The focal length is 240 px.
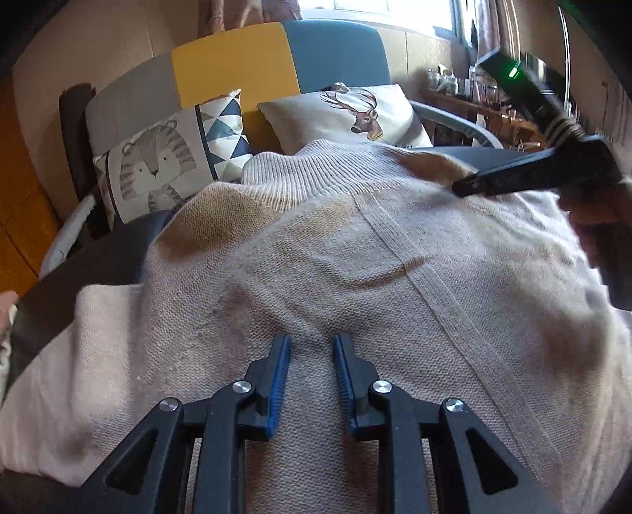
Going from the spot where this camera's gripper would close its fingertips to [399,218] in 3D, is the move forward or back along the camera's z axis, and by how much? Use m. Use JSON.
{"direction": "forward", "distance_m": 0.049}

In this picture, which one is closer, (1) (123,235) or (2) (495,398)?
(2) (495,398)

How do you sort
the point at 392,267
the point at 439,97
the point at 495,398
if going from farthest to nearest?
the point at 439,97
the point at 392,267
the point at 495,398

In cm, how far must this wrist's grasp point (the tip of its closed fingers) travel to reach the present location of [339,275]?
4.2

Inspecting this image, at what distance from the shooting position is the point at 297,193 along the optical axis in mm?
209

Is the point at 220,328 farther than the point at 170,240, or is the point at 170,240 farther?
the point at 170,240

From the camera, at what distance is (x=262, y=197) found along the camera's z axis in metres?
0.189

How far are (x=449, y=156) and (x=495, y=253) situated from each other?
0.454 feet

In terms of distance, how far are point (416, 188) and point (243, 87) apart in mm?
673

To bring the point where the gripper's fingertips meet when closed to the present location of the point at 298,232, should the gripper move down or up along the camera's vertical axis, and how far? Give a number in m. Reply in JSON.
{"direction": "up", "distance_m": 0.065}

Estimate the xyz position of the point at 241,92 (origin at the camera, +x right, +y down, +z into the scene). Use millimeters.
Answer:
(-212, -553, 561)

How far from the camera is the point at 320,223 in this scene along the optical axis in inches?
6.89

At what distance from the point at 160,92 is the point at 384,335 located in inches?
34.01

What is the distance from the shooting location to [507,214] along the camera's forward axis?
17.5 centimetres

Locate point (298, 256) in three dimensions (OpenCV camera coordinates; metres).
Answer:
(-0.009, -0.012, 0.158)

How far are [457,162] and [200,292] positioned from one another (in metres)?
0.278

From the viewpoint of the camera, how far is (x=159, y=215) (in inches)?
10.35

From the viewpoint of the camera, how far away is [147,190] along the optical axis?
529mm

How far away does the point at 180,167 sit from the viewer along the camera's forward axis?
534 millimetres

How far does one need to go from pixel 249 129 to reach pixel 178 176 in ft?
0.840

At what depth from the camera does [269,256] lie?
0.155 m

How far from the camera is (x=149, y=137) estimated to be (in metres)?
0.487

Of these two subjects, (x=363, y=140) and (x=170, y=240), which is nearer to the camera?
(x=170, y=240)

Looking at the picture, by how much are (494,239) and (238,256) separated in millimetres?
198

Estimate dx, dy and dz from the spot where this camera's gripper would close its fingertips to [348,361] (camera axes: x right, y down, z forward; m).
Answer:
(0.015, 0.000, -0.037)

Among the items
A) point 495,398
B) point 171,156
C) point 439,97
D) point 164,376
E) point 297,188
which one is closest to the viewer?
point 495,398

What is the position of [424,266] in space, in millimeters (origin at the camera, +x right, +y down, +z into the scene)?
(72, -6, 144)
